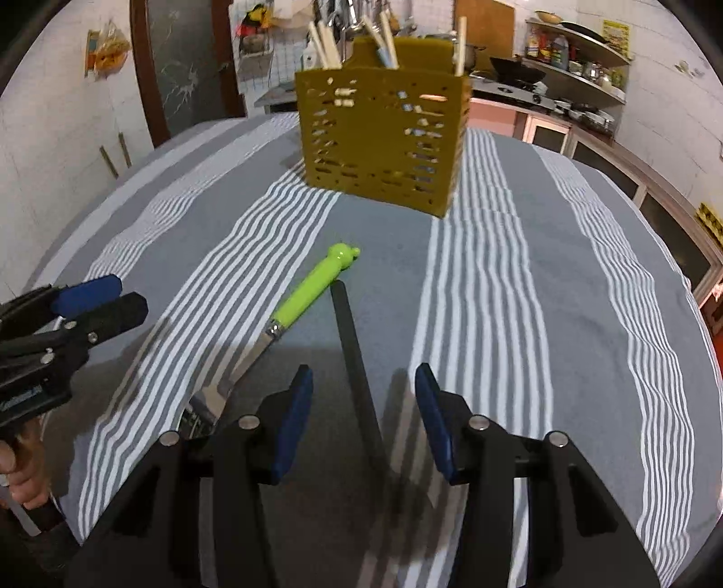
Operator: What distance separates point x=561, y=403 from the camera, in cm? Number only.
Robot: 12.6
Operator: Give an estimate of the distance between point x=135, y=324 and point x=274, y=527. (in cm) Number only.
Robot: 12.9
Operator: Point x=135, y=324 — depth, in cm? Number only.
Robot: 11.6
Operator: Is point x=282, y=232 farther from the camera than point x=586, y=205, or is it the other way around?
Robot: point x=586, y=205
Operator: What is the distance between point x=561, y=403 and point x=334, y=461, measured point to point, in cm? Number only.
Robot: 13.5
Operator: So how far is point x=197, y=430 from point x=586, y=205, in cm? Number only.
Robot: 47.2
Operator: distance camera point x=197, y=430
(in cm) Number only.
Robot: 11.2
